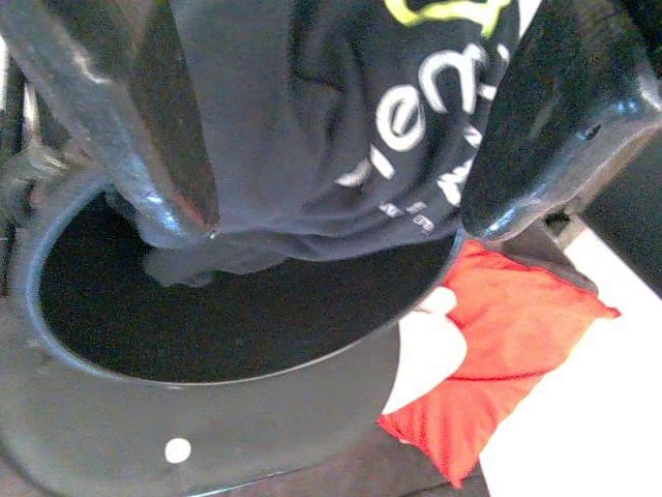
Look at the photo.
**Do you think the surface at (168, 172) or the surface at (537, 333) is closer to the camera?
A) the surface at (168, 172)
B) the surface at (537, 333)**
A

**How far apart are the surface at (475, 420) and the surface at (168, 172) in real space, point to point?
A) 218 cm
B) 104 cm**
B

**between the surface at (182, 198) and the surface at (148, 445) which is further from camera
A) the surface at (182, 198)
B) the surface at (148, 445)**
B

